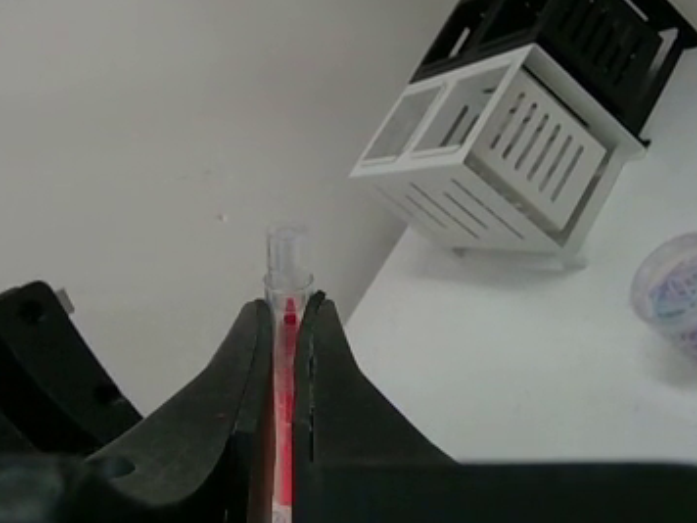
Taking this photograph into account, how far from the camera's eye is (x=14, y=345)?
0.209 meters

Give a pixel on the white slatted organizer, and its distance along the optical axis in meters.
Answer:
[496, 163], 0.543 meters

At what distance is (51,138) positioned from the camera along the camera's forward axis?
2.486 feet

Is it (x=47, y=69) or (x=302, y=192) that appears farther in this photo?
(x=302, y=192)

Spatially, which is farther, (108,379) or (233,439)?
(108,379)

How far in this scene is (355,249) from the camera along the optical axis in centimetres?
87.7

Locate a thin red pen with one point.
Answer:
(282, 259)

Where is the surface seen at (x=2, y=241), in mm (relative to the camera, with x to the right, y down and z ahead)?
(-341, -19, 749)

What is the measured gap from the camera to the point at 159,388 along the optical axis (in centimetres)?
81.3

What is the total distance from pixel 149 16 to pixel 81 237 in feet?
0.784

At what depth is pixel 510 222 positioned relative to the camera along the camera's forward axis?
0.570 meters

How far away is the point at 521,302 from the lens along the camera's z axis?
608 millimetres

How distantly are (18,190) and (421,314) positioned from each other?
412 mm

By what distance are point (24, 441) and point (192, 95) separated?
2.139 ft

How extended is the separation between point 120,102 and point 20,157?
0.113m

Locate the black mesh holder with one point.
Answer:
(564, 16)

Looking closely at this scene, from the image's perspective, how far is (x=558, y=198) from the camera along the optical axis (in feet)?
1.873

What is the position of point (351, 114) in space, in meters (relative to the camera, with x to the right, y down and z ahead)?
(0.003, -0.165, 0.865)

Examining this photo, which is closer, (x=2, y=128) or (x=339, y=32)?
(x=2, y=128)

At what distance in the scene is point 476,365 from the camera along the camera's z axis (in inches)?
23.94
